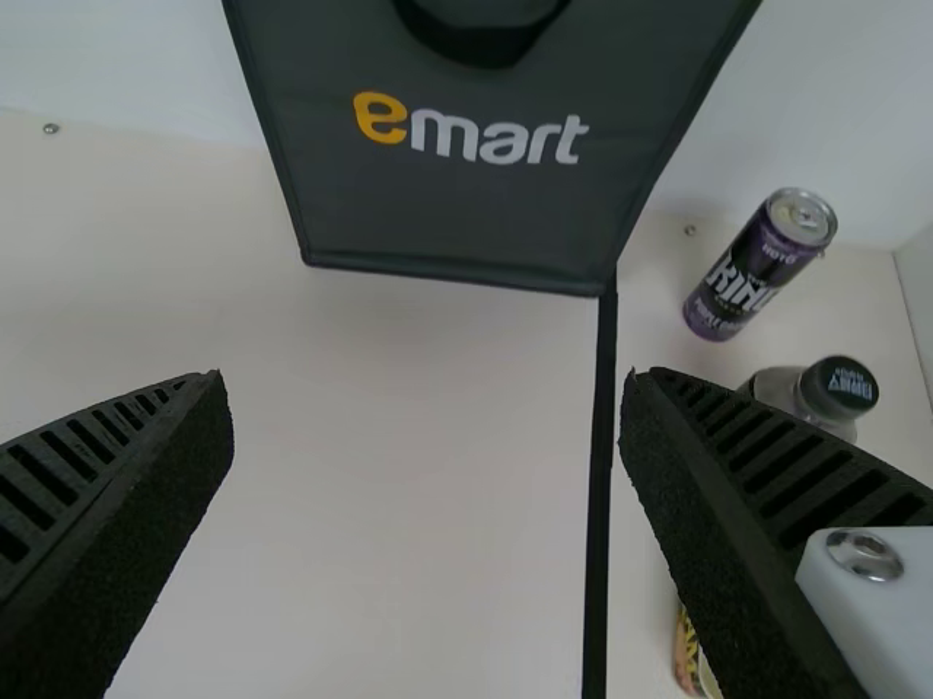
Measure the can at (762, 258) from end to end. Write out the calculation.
Physical span ≈ 15.4 cm
Opposite edges: (692, 329), (821, 200)
Span in pixels = √((821 − 692)² + (329 − 200)²) = 182 px
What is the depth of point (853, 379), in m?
0.35
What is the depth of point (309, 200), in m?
0.46
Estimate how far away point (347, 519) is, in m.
0.45
